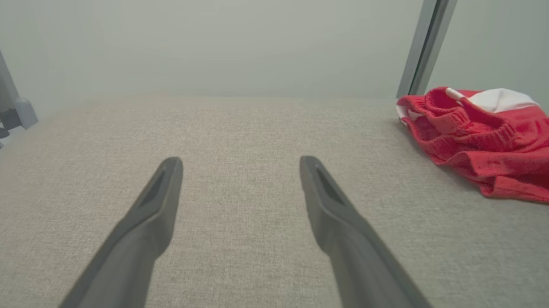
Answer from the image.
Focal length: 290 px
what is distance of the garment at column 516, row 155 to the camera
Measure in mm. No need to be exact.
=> 248 mm
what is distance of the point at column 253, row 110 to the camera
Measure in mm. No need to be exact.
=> 401 mm
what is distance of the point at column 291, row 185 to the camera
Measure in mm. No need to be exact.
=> 261 mm
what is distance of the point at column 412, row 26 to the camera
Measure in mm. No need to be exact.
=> 654 mm
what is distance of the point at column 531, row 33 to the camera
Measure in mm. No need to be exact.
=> 680 mm
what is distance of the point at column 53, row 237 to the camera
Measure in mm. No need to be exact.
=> 207 mm
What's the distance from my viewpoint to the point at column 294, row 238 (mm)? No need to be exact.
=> 216 mm
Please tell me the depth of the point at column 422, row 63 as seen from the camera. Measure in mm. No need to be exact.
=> 719 mm
